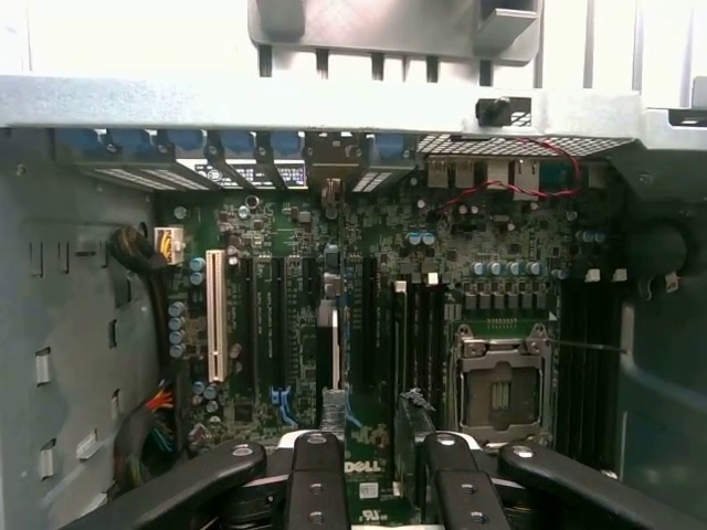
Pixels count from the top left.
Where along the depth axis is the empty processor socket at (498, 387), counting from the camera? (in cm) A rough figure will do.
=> Somewhere near 31 centimetres.
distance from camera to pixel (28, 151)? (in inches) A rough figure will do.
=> I'd estimate 6 inches.
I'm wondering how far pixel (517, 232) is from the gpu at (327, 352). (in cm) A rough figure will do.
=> Looks like 17 centimetres.
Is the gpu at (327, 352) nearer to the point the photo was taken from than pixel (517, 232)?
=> yes
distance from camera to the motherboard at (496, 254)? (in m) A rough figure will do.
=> Roughly 0.31 metres.
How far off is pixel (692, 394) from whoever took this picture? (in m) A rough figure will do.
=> Close to 0.26 metres.
